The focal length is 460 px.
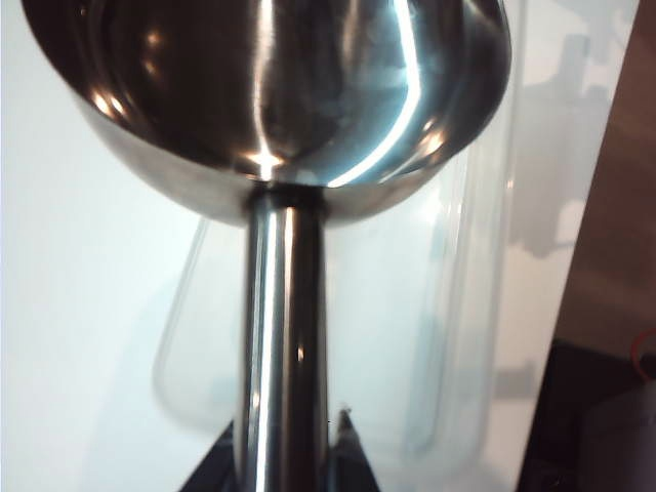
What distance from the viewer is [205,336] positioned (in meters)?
0.304

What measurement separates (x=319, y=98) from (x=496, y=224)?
0.179 m

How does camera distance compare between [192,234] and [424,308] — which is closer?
[424,308]

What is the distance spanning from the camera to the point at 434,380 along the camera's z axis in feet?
0.931

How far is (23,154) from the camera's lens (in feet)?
1.213

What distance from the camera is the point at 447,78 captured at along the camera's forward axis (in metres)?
0.172

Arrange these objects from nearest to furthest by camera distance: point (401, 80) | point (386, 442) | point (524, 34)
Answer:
point (401, 80) < point (386, 442) < point (524, 34)

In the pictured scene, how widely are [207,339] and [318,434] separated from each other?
23.5 cm

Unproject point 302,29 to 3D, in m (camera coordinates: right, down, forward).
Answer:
(-0.014, -0.091, 0.195)

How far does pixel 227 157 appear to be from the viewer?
181mm

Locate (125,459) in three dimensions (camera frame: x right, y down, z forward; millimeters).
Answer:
(-126, 127, 280)

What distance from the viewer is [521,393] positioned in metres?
0.277

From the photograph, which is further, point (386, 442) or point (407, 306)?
point (407, 306)

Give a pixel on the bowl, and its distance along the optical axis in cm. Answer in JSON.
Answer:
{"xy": [268, 93], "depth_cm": 19.2}

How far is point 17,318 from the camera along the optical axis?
31.8 cm

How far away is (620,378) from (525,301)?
0.692 meters

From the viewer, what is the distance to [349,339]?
0.297m

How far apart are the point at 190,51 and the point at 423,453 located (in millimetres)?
239
